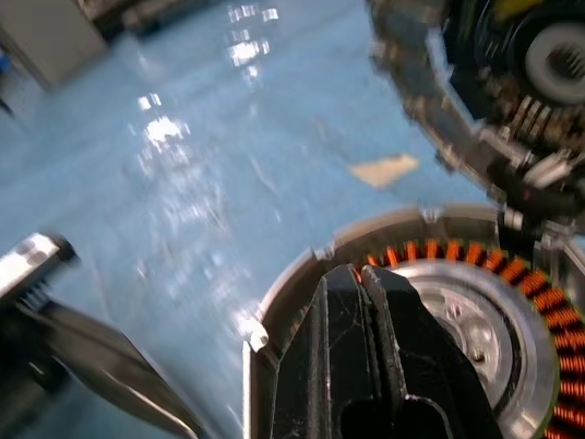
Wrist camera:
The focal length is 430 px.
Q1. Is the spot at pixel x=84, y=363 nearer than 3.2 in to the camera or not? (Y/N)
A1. N

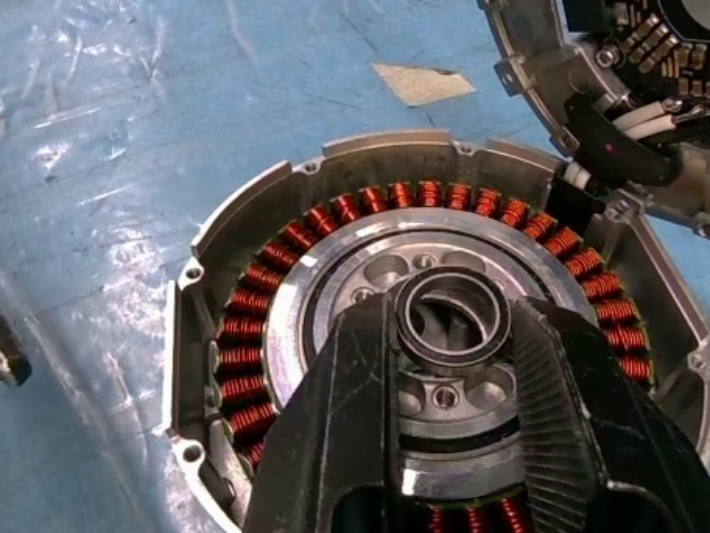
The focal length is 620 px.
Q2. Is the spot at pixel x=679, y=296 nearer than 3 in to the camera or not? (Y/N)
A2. N

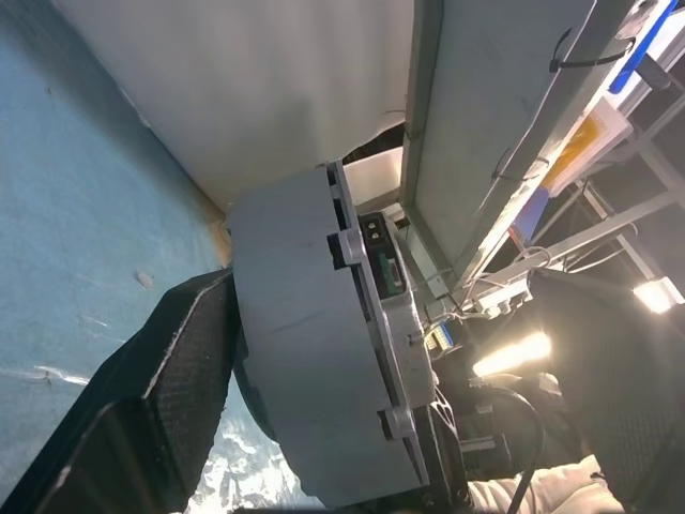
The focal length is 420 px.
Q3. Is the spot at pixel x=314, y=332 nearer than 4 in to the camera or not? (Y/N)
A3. Y

